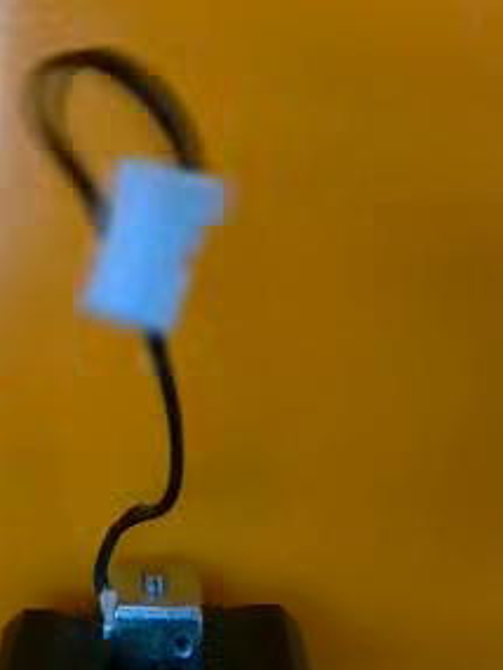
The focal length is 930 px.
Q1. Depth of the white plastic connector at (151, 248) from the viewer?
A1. Around 0.100 meters.

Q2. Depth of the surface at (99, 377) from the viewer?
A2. Around 0.103 meters.

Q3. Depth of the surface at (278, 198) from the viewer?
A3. Around 0.101 meters.

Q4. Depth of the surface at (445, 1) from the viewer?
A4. Around 0.097 meters.

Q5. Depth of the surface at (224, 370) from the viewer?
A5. Around 0.104 meters.

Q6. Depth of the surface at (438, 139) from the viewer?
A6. Around 0.101 meters.

